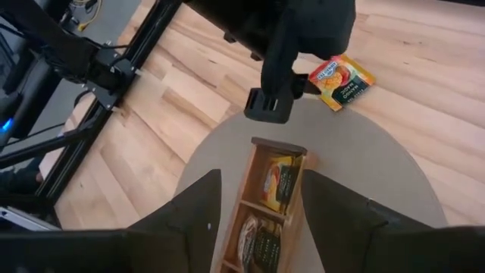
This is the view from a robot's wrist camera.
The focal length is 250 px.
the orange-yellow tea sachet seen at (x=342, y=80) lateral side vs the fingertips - right
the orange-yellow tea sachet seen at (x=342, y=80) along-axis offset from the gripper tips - 9.8 inches
